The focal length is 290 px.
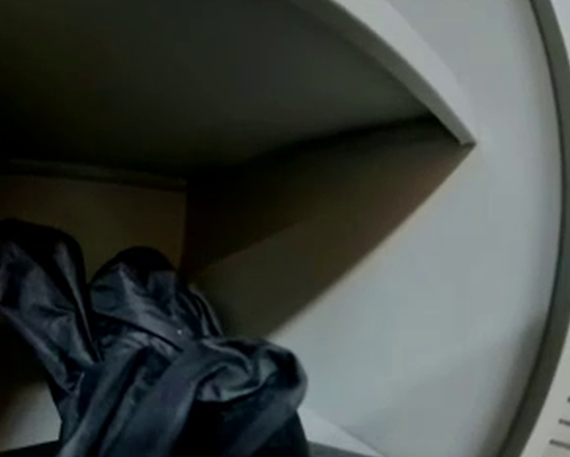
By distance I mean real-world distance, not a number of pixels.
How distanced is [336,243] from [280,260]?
6.0 cm

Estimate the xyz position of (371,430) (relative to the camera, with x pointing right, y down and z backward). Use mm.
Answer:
(71, 134, -187)

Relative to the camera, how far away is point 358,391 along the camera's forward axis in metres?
0.201

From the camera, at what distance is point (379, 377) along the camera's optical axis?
0.635 feet

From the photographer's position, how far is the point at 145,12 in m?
0.097

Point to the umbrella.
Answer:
[141,411]

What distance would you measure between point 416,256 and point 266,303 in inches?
5.48

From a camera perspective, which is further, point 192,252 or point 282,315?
point 192,252

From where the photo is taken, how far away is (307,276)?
25.0cm

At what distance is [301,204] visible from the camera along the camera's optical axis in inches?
10.42

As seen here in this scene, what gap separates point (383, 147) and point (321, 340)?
146 millimetres

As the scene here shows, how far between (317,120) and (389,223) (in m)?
0.083

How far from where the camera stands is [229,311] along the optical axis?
30.9 cm

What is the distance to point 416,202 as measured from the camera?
19.7cm

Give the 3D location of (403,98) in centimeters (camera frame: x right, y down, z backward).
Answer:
(6.8, -7.1, -17.1)

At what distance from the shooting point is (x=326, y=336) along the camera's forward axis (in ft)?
0.745

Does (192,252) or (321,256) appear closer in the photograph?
(321,256)

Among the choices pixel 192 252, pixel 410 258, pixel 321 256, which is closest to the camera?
pixel 410 258
